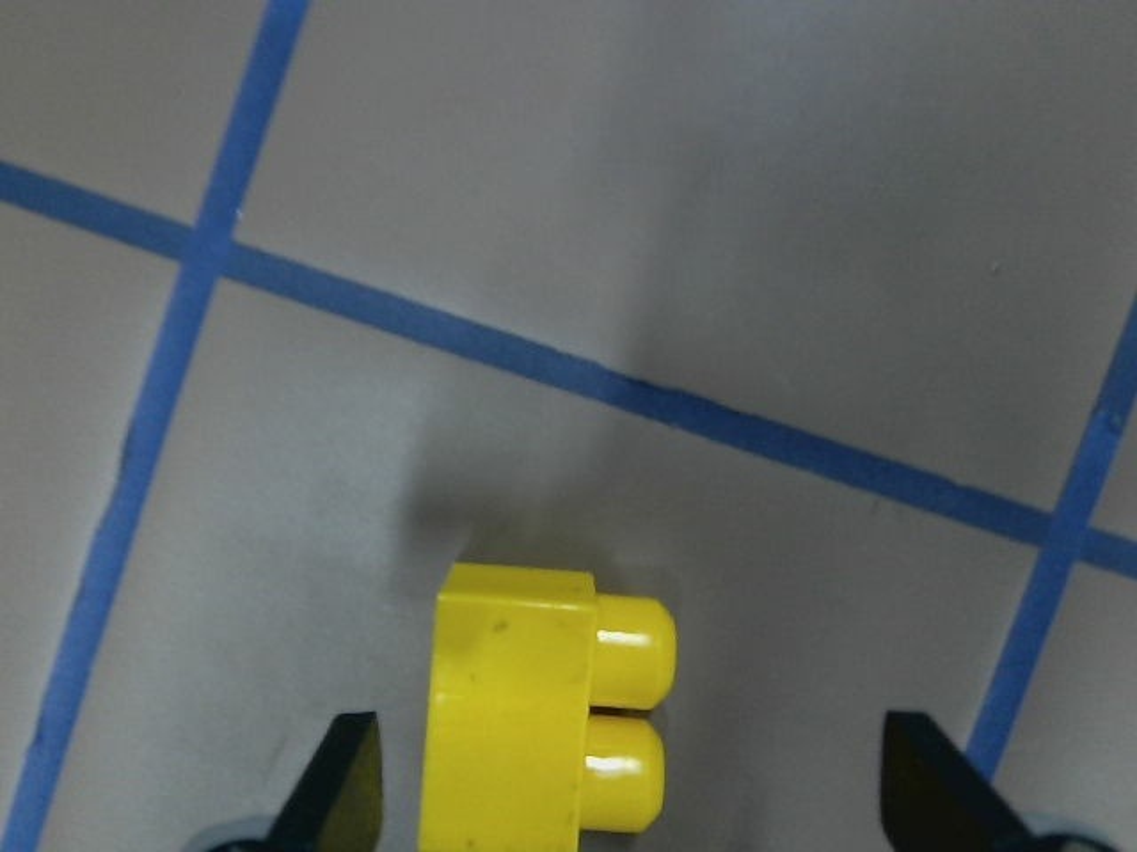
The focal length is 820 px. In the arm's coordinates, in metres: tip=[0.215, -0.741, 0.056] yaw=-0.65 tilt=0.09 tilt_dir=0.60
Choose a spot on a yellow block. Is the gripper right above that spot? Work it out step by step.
Yellow block: pixel (535, 648)
Spot straight below the gripper: (622, 666)
Offset right in the image ≈ -0.020 m
Offset up in the image ≈ 0.006 m
Image right, in the arm's axes = (cos(yaw), sin(yaw)) = (cos(-0.65), sin(-0.65)) = (0.796, -0.605)
Image up, in the arm's axes = (-sin(yaw), cos(yaw)) = (0.605, 0.796)
Move = offset right * image right + offset up * image up = -0.020 * (0.796, -0.605) + 0.006 * (0.605, 0.796) = (-0.012, 0.017) m
Goal = tip + move = (0.215, -0.741) + (-0.012, 0.017) = (0.203, -0.724) m
Length of the move = sqrt((-0.012)^2 + 0.017^2) = 0.021 m
Lined up (within 0.02 m)? 0.021 >= 0.02, so no
